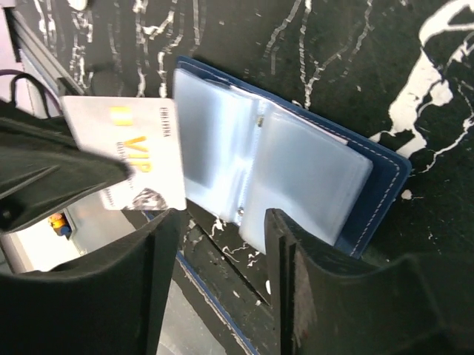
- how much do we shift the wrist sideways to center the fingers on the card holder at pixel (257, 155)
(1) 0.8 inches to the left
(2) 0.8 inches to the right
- 2
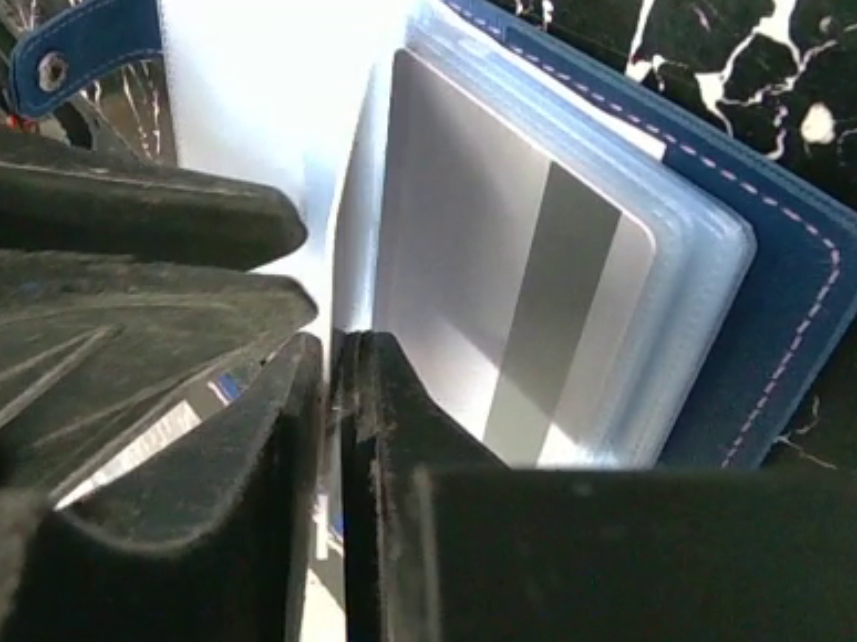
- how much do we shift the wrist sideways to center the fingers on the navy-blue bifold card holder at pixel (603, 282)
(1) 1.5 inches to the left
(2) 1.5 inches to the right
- 2
